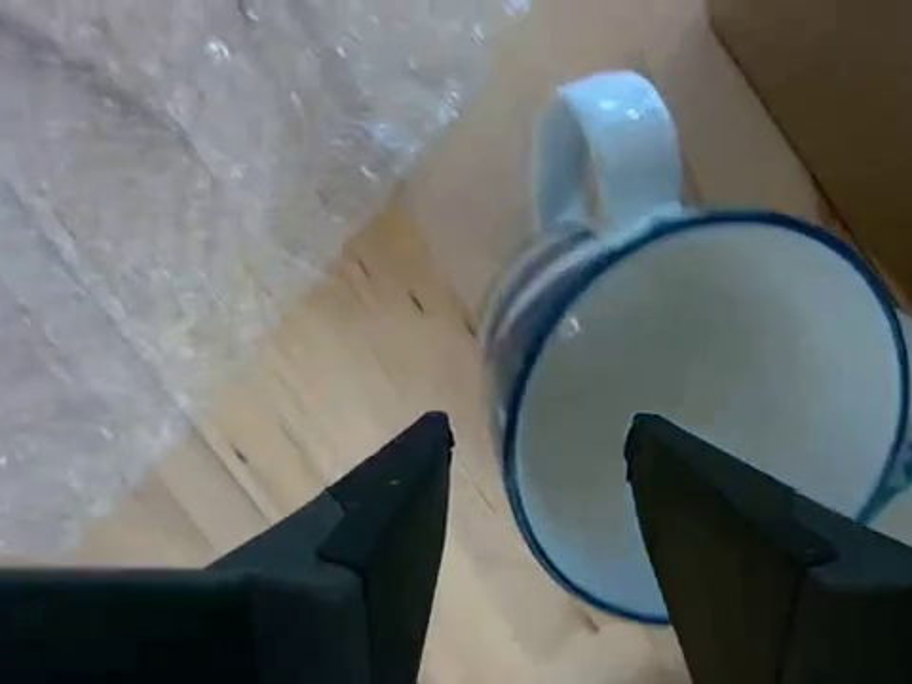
How would you describe where the wrap @ (103, 227) is, relative to the fingers, on all three gripper axes? left 13 cm, up 2 cm, forward 9 cm
